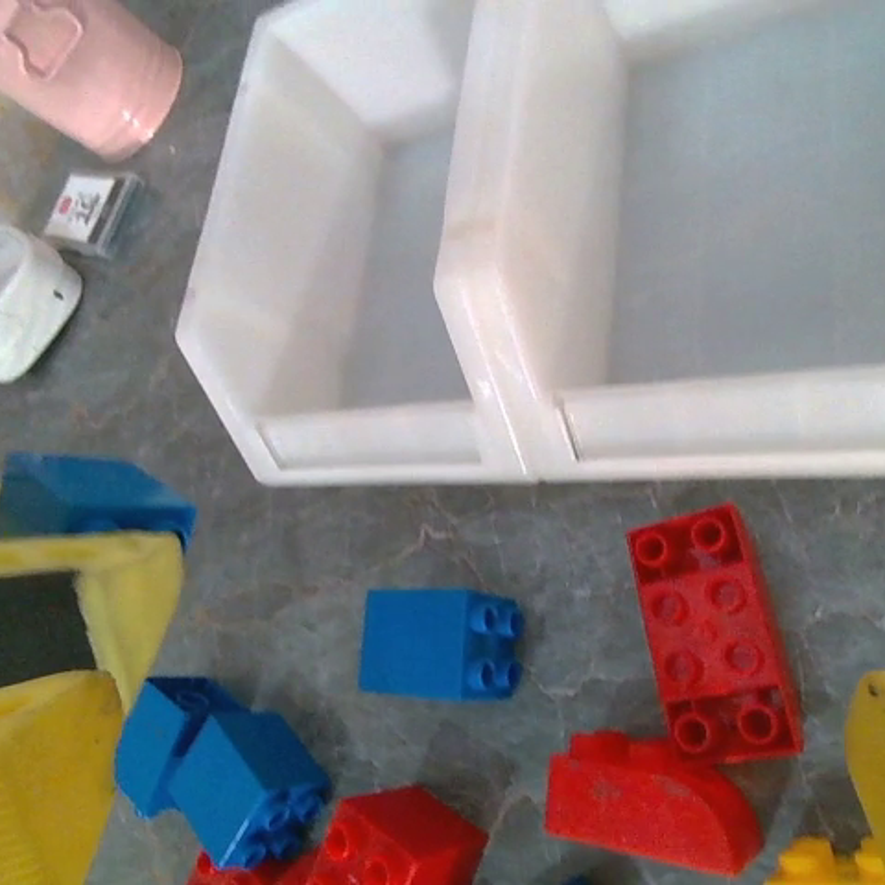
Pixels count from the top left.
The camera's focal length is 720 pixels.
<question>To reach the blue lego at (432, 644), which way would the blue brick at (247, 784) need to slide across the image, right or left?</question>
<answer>Right</answer>
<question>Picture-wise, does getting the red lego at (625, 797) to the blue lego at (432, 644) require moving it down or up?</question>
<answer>Up</answer>
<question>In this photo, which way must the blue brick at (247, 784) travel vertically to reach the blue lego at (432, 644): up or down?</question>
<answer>Up</answer>
